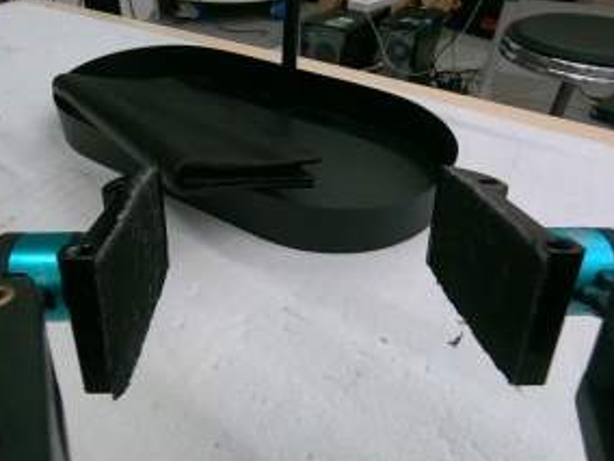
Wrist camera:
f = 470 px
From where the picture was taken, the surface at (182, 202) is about 28 cm away.
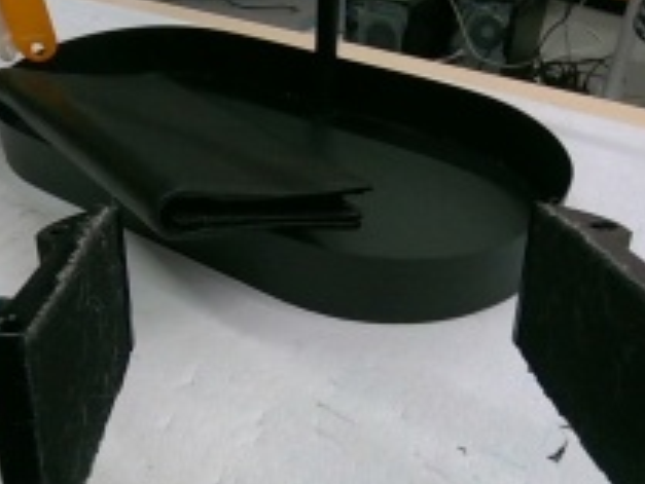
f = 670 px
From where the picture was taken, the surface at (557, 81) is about 198 cm away.
